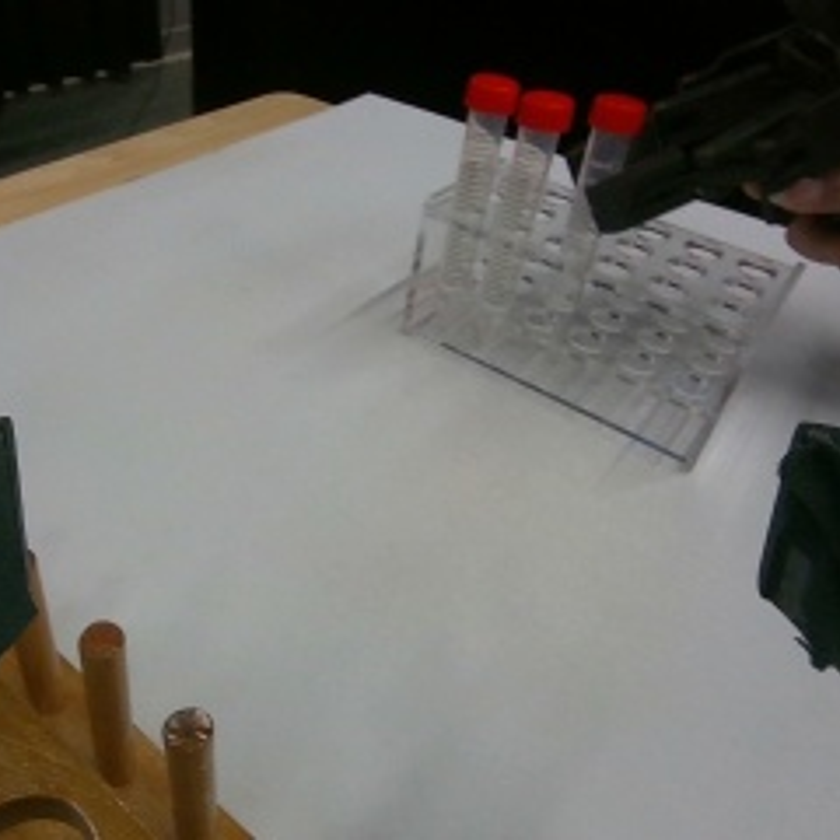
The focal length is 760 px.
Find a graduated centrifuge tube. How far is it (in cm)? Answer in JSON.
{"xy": [547, 110], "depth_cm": 30.6}
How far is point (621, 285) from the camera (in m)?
0.320
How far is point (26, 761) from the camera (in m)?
0.135
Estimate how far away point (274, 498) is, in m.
0.302
